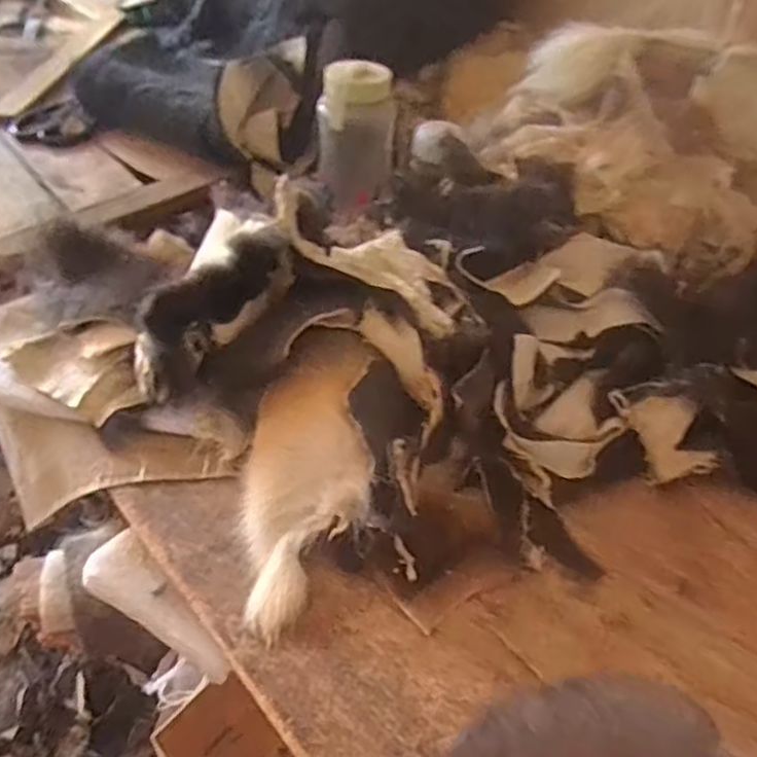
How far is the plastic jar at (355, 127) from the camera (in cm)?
73.2
